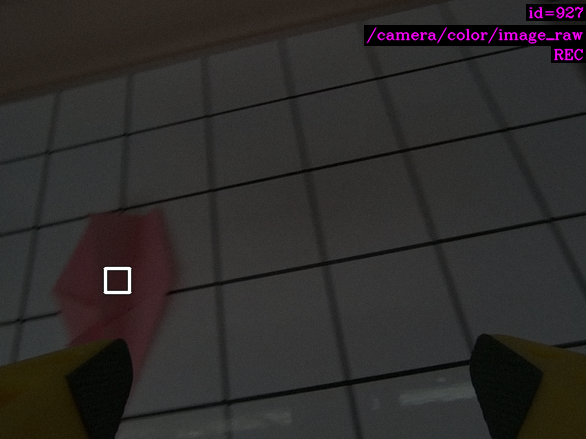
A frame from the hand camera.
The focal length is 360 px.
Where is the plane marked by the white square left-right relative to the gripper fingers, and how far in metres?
left: 0.166
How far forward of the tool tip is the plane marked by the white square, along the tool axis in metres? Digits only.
0.207
